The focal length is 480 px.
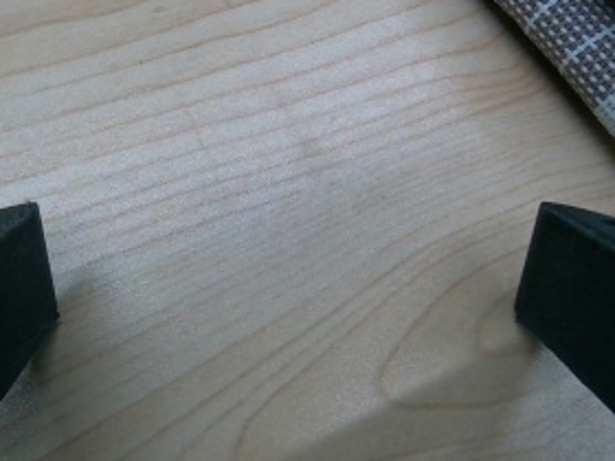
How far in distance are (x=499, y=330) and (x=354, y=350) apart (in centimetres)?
3.2

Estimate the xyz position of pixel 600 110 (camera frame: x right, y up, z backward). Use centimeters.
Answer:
(7.1, 2.9, -12.5)

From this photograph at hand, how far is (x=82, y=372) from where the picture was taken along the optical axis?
0.091 metres

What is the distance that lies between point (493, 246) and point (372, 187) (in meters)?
0.030

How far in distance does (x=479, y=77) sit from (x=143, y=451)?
0.398 ft

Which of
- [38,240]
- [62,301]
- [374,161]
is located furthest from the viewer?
[374,161]

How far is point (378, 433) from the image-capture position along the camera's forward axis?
3.74 inches

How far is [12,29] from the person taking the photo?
0.120m

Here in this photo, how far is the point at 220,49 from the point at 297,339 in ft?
0.256

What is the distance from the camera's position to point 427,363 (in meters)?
0.102

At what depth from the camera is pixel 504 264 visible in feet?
0.369

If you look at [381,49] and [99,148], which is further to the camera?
[381,49]

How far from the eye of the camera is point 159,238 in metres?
0.104

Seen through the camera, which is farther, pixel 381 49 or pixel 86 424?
pixel 381 49

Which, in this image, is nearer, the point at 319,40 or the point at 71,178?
the point at 71,178

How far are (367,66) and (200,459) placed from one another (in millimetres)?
103

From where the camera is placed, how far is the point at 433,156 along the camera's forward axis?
121 mm

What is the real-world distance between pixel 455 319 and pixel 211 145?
2.69 inches

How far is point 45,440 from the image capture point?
86mm

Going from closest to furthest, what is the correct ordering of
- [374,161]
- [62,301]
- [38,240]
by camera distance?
[38,240], [62,301], [374,161]

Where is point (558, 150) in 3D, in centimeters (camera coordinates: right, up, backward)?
(6.2, 2.0, -12.6)

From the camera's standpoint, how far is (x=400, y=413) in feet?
0.318

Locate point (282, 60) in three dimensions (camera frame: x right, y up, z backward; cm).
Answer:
(-0.7, 4.5, -12.6)
